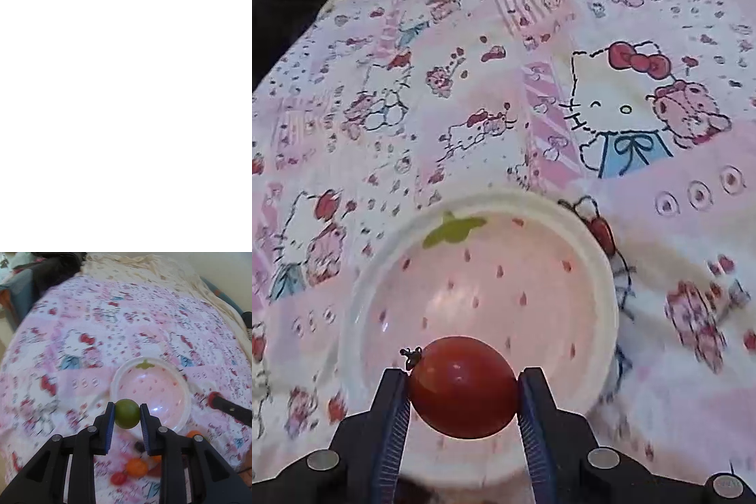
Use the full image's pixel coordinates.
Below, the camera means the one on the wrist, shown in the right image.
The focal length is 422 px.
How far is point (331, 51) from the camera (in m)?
0.567
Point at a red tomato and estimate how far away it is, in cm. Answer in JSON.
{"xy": [463, 396], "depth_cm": 11.1}
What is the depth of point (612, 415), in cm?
20.6
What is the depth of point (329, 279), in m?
0.352
